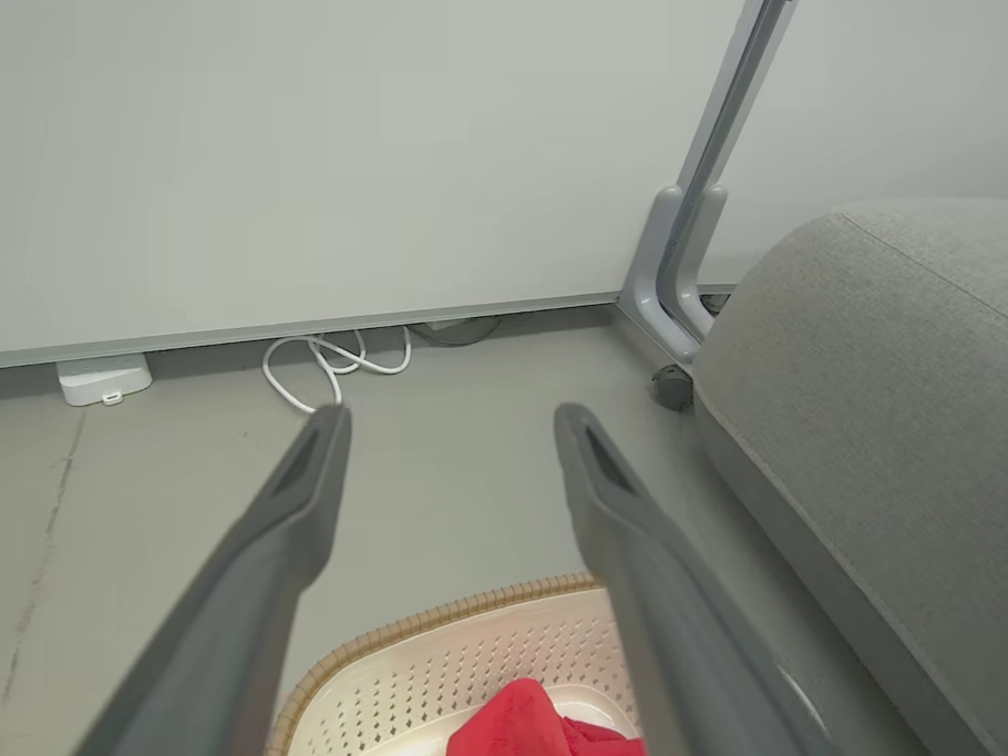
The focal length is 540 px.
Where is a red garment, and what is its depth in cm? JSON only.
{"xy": [536, 755], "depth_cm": 34.7}
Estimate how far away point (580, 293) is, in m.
0.781
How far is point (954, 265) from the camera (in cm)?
38.3
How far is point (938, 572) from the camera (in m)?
0.364
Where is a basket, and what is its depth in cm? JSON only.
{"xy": [393, 691], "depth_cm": 35.0}
